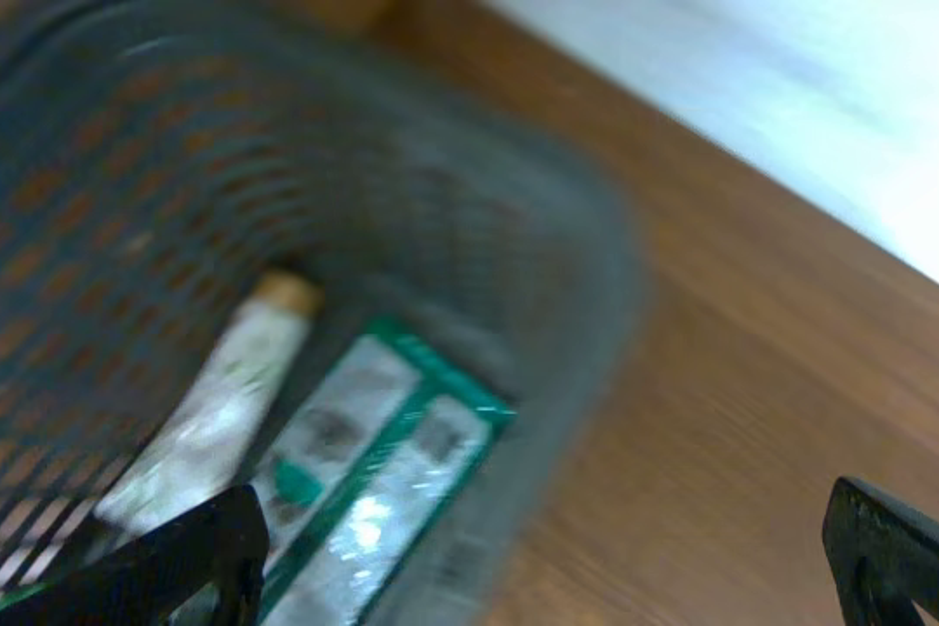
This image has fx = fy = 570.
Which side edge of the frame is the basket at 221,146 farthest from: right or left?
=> right
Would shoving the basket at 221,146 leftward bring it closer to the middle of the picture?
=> no
